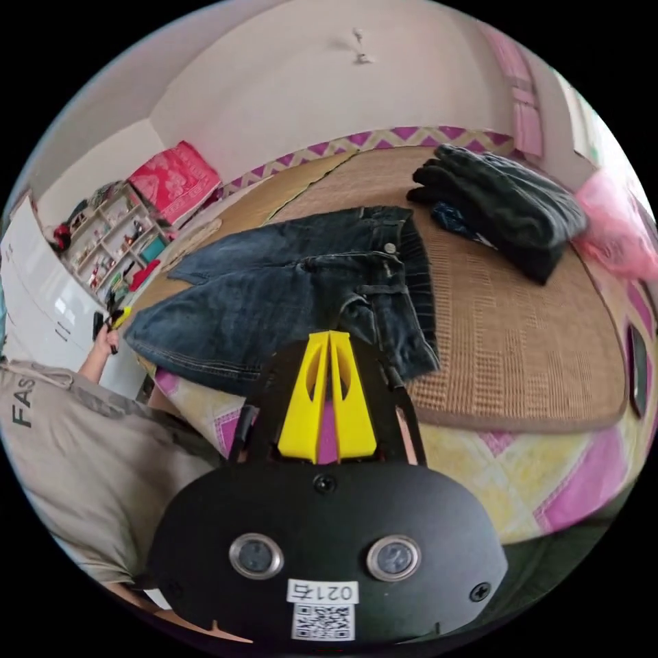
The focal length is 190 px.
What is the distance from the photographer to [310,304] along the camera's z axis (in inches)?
16.61

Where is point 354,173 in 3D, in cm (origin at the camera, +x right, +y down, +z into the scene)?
(14.2, -102.6, 98.1)

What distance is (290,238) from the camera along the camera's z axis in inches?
24.98

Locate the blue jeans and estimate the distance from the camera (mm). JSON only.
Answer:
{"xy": [295, 301], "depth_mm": 445}

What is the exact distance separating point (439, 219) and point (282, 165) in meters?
2.762

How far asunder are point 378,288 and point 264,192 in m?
1.746

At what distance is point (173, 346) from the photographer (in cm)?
55.2

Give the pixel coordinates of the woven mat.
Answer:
[521,343]

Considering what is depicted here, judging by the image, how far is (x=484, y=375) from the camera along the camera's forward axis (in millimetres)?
267

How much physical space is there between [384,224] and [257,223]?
709 millimetres

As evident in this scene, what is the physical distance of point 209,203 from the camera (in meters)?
2.511

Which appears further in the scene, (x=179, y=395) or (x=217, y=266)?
(x=217, y=266)

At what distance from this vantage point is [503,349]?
273mm

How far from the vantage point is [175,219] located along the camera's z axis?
83.07 inches

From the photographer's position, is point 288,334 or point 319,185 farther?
point 319,185

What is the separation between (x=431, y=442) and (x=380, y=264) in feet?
1.168

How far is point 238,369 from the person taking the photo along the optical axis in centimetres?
41.3

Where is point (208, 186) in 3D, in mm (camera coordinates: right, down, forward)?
(-2067, -2488, 2281)

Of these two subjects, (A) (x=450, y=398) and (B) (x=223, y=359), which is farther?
(B) (x=223, y=359)
